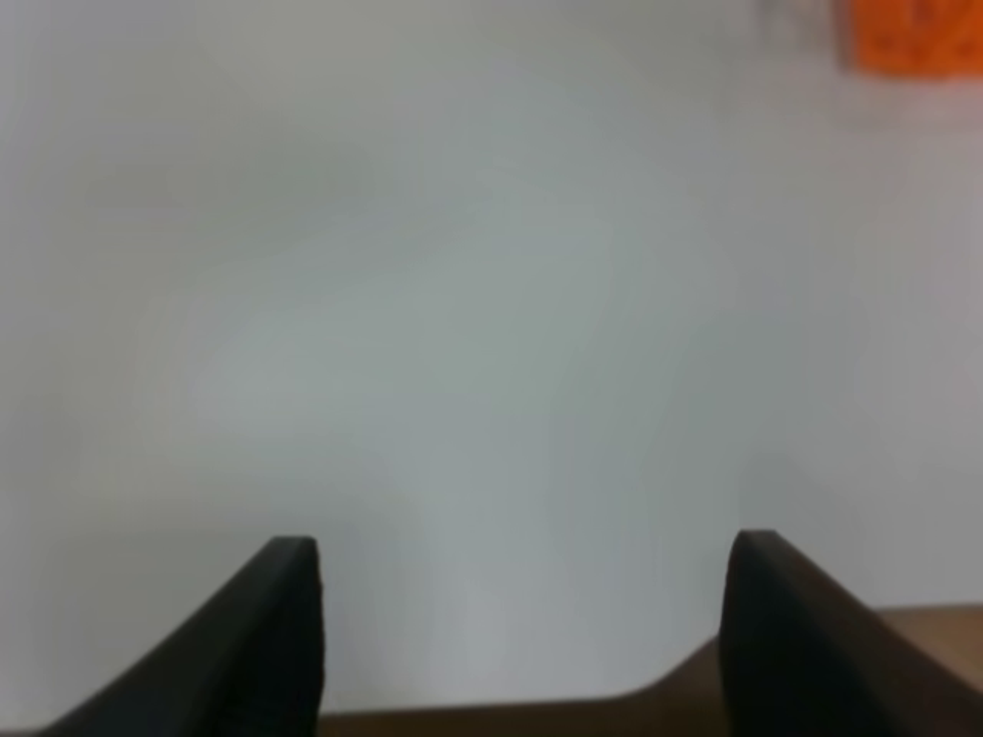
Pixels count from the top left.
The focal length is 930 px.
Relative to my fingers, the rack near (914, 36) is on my right.
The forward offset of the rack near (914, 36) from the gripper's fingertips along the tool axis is 12.4 in.
